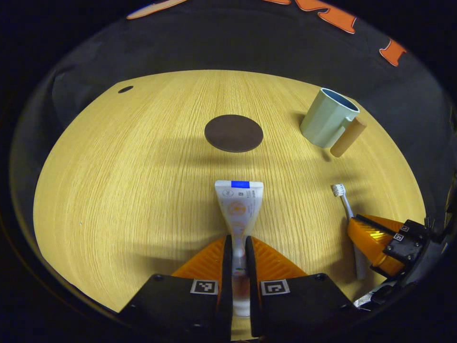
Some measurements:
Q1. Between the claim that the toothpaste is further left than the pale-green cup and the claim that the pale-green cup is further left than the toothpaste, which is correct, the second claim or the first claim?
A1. the first claim

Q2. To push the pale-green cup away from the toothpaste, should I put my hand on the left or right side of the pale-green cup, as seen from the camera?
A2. left

